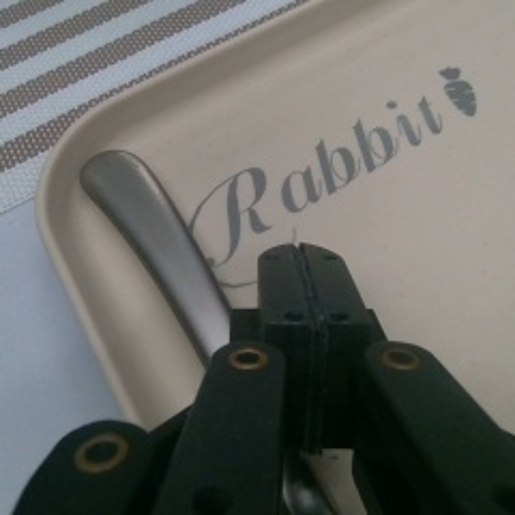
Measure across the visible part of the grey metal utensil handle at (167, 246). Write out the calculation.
True span ≈ 1.3 cm
Edges: (145, 262), (187, 233)
Span in the image = √((187 - 145)² + (262 - 233)²) = 51 px
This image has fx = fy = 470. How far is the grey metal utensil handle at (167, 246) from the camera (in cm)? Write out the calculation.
Distance = focal length × true span / span in the image = 470 × 1.3 / 51 = 12.0 cm
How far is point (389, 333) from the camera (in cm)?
11.0
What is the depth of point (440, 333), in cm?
10.9
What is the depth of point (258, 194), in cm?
13.1
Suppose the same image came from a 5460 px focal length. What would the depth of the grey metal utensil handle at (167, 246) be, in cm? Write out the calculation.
Distance = focal length × true span / span in the image = 5460 × 1.3 / 51 = 139.2 cm
